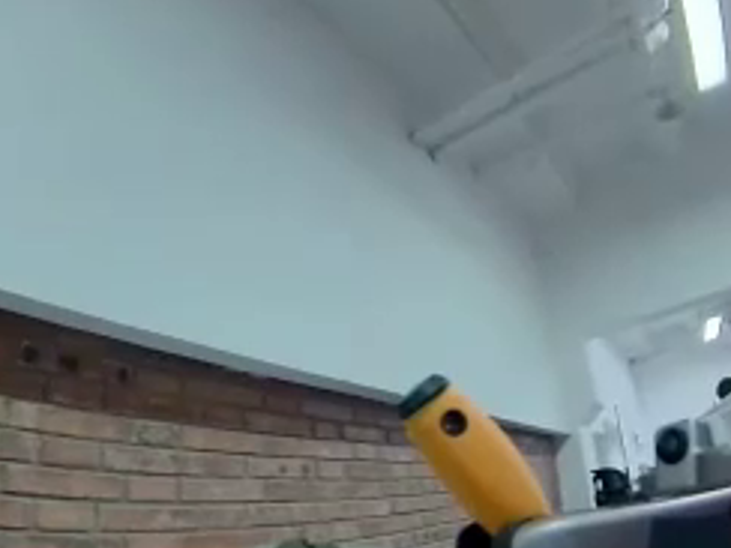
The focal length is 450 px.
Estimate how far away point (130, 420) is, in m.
0.908
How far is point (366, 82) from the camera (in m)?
2.036
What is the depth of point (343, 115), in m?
1.732
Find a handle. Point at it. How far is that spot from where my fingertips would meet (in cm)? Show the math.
Where the fingertips would meet: at (335, 530), depth ≈ 11.0 cm
Handle: at (459, 453), depth ≈ 14.0 cm
Forward = object depth - fingertip depth = 14.0 - 11.0 = 3.0 cm
Right of the fingertips ≈ 4.3 cm
Down from the fingertips ≈ -1.0 cm
Straight-line distance = √(forward² + right² + down²) = √(3.0² + 4.3² + (-1.0)²) = 5.3 cm
